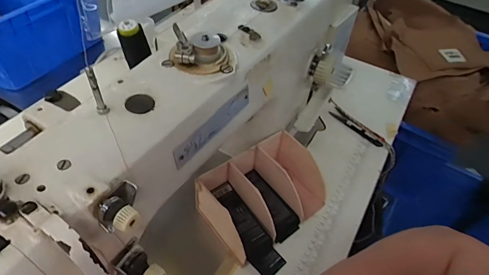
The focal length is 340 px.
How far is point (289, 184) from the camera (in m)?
0.40
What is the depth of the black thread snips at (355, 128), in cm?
54.9
